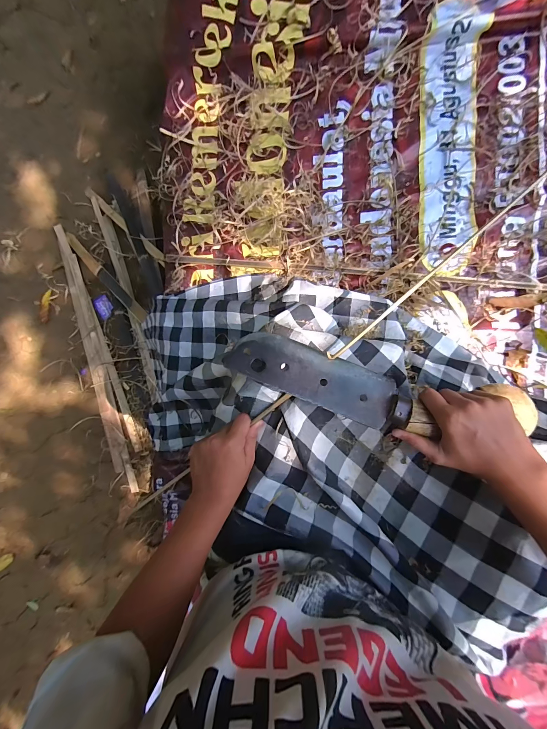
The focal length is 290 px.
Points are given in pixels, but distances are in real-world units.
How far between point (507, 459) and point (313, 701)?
269 mm

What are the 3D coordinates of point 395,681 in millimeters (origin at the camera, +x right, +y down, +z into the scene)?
(108, 281, 255)

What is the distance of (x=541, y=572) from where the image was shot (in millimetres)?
336

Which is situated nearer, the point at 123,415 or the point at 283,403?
the point at 283,403

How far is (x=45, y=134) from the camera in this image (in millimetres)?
1067

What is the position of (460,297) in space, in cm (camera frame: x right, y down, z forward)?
(35.5, -12.7, 54.7)

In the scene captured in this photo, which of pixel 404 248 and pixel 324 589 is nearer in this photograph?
pixel 324 589

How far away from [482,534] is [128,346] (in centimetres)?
108.7

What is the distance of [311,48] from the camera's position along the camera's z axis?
542 mm

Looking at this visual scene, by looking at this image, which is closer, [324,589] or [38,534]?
[324,589]

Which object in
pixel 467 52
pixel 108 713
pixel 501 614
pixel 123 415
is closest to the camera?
pixel 108 713

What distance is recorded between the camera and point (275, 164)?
1.899ft

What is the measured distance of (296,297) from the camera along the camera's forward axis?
483 mm

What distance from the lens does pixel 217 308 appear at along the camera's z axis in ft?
1.695

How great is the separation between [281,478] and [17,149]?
153.6 cm

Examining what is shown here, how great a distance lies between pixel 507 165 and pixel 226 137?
0.539 meters

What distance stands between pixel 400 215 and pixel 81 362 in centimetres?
113.5

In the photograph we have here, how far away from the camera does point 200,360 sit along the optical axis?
0.556 m

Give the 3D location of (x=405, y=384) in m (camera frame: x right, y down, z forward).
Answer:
(0.191, 0.029, 0.419)

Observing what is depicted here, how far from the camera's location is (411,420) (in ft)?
1.127

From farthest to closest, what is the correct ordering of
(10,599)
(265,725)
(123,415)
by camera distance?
(10,599), (123,415), (265,725)

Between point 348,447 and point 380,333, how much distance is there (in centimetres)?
18.8

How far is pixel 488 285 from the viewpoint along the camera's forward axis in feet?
1.755
